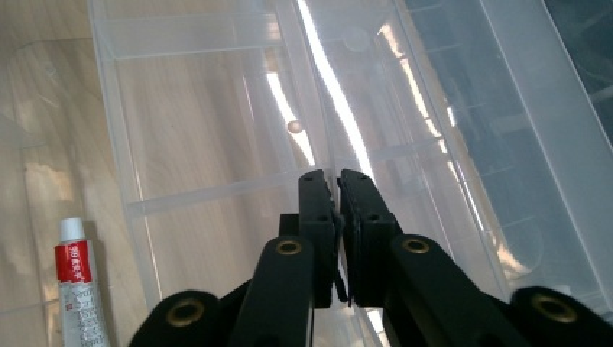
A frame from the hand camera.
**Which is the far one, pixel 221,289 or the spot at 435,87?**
spot at 435,87

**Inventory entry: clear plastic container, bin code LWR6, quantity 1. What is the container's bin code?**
The container's bin code is LWR6.

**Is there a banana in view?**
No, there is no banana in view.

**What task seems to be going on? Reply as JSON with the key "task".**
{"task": "moving a gripper over a clear plastic container"}

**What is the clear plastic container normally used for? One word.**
Storage

